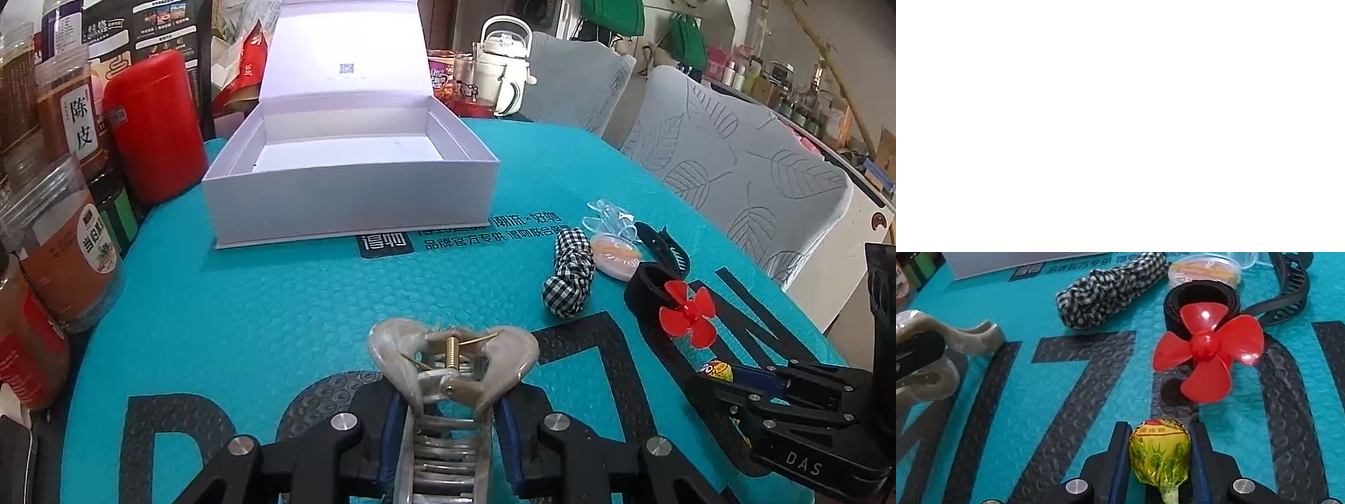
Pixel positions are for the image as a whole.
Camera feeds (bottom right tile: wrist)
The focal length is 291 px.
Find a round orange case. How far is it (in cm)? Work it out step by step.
Pixel: (1207, 268)
Edge pixels: (1168, 271), (1241, 271)
Size in pixels = 1241 - 1168 = 73 px
Real size ≈ 5.2 cm
Depth = focal length · real size / size in pixels = 291 · 5.2 / 73 = 20.7 cm
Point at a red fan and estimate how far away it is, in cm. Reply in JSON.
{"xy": [1207, 353], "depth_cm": 13.1}
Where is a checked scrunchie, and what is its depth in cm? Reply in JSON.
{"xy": [1110, 291], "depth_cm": 18.0}
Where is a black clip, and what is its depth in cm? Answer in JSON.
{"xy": [1289, 282], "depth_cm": 17.4}
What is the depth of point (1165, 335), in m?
0.149
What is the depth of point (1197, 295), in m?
0.167
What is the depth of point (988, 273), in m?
0.288
